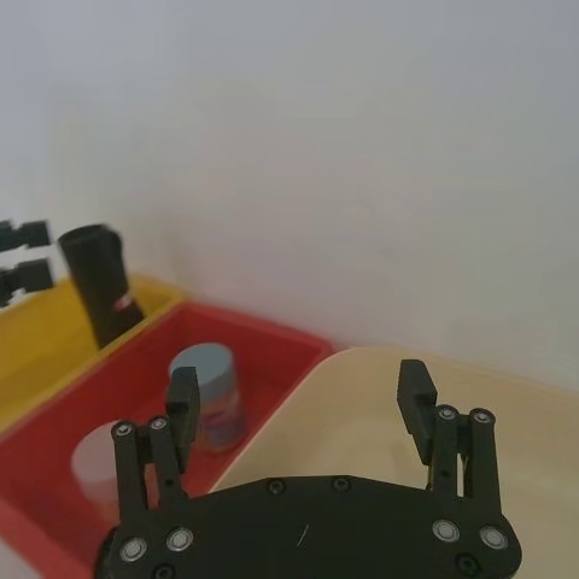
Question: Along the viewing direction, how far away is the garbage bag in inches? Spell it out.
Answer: Seventeen inches.

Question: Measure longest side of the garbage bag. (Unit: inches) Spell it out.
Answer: Four inches.

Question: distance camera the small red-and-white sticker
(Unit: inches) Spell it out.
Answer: Eighteen inches.

